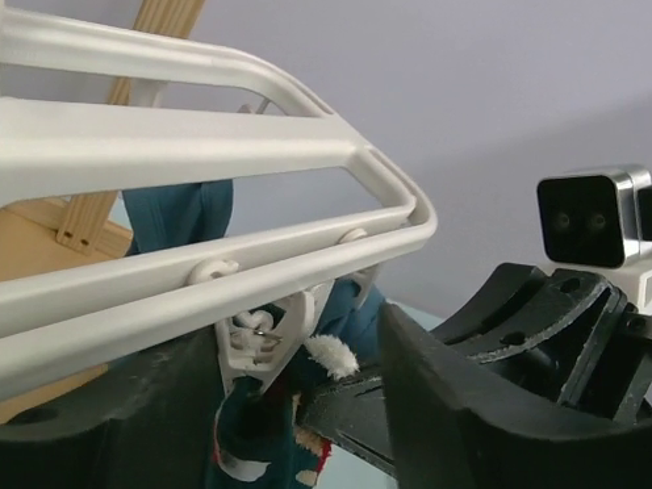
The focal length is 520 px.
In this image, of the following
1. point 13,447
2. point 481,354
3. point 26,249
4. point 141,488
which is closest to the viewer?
point 13,447

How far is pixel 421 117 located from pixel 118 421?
26.36 inches

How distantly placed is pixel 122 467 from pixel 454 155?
0.713m

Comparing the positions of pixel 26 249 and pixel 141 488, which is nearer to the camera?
pixel 141 488

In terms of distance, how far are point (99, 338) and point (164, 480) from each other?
0.032m

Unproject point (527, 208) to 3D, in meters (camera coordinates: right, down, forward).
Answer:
(0.307, -0.053, 0.824)

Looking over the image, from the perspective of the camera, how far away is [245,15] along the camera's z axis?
1.956 feet

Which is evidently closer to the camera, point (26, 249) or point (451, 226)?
point (26, 249)

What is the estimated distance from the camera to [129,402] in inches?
3.43

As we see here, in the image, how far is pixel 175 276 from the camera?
0.416 ft

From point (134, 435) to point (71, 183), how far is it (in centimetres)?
6.3

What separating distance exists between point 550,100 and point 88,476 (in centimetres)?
75.3

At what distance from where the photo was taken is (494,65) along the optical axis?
2.200 feet

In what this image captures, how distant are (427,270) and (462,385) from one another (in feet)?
2.626

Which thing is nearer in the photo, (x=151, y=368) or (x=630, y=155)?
(x=151, y=368)

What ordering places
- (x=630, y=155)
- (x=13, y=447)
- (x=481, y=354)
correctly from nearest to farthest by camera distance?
(x=13, y=447)
(x=481, y=354)
(x=630, y=155)

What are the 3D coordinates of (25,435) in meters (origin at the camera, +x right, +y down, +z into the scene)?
(-0.038, 0.024, 0.063)

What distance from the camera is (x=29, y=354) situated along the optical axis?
0.304 ft

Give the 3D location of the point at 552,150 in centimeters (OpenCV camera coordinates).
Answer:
(31.8, -13.1, 76.4)

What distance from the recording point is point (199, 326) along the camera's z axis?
0.124 meters

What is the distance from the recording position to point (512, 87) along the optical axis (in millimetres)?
693

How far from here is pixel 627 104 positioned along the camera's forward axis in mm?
734

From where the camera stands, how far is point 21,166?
0.110m
